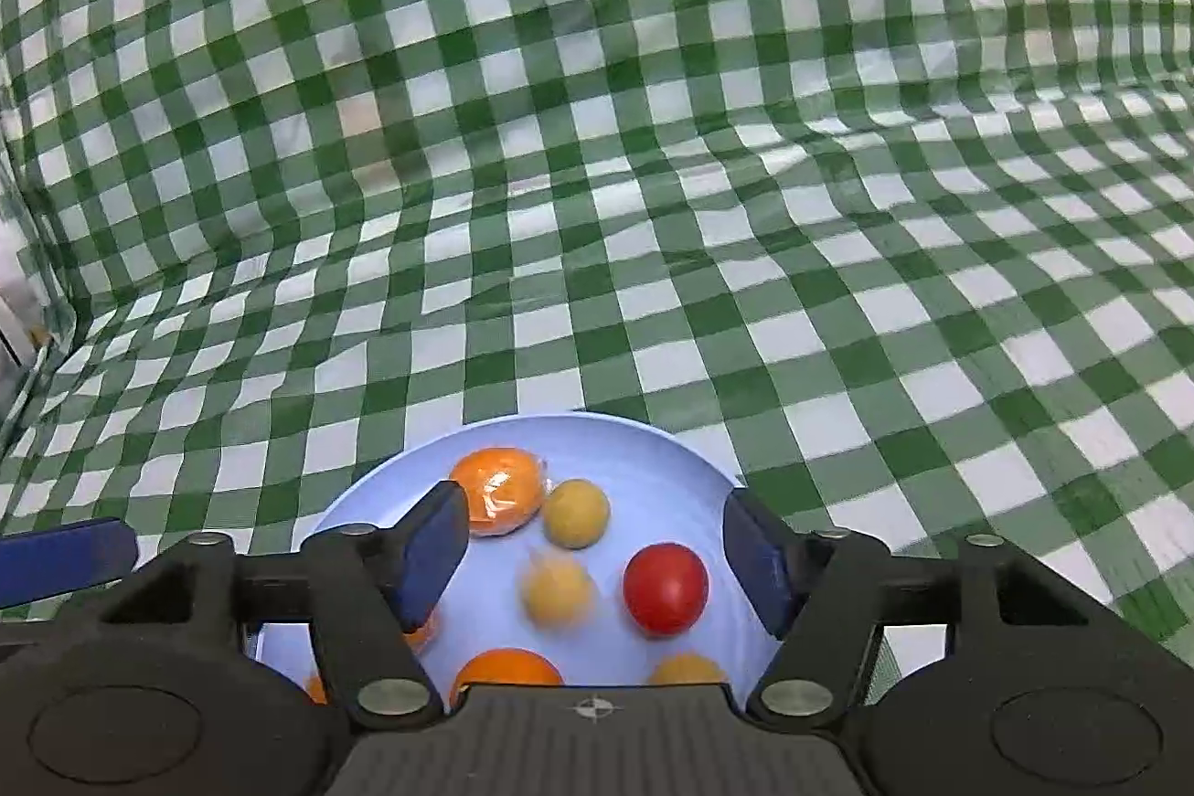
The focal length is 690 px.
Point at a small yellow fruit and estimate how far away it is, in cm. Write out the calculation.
Pixel: (574, 511)
Edge pixels: (575, 479), (575, 549)
Apparent size = 549 − 479 = 70 px
Real size ≈ 2.8 cm
Depth = focal length × real size ÷ apparent size = 690 × 2.8 ÷ 70 = 27.6 cm
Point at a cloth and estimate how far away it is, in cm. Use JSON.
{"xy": [813, 107], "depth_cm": 52.3}
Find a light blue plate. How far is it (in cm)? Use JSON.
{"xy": [666, 494], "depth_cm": 26.8}
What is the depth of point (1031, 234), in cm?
36.3
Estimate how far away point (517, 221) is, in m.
0.471
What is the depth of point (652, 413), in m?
0.315
